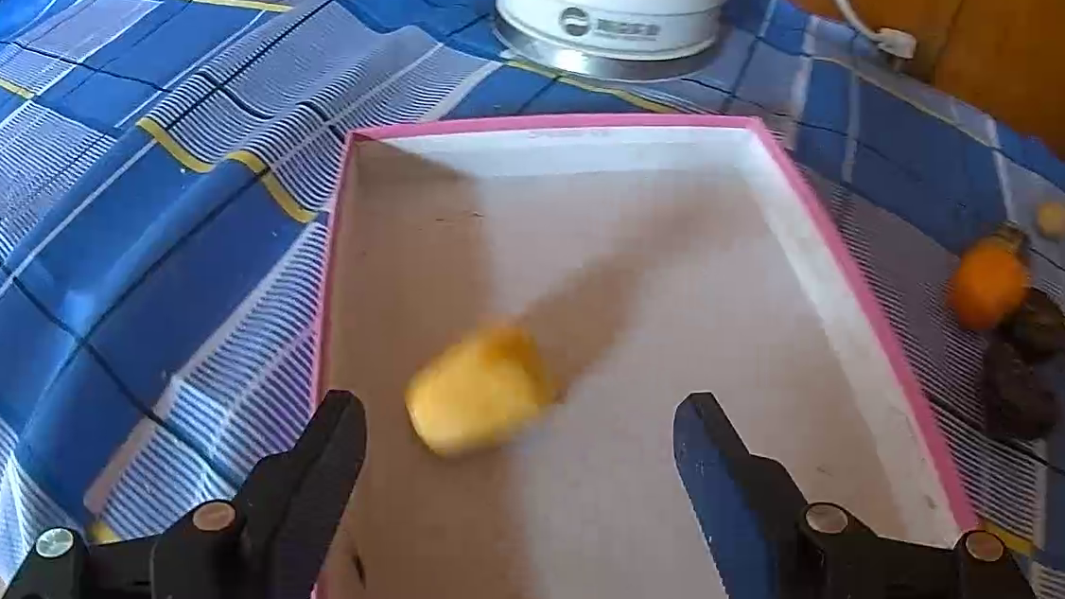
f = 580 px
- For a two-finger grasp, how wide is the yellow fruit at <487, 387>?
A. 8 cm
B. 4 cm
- B.
